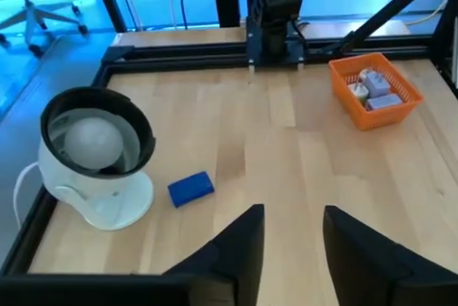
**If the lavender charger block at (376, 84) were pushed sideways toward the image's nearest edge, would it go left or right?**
right

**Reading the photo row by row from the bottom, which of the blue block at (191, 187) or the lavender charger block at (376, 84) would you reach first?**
the blue block

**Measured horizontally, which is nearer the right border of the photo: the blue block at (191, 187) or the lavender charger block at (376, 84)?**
the lavender charger block

